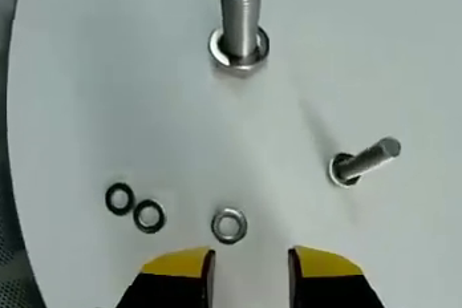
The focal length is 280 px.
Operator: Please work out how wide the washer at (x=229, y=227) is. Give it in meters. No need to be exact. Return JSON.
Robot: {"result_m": 0.02}
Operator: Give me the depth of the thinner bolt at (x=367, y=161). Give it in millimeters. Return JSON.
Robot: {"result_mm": 117}
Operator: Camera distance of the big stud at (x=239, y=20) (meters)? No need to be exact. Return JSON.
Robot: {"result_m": 0.13}
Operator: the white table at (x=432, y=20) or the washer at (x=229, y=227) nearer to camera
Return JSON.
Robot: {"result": "washer"}
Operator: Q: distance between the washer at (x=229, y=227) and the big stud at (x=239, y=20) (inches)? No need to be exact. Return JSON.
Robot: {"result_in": 4}
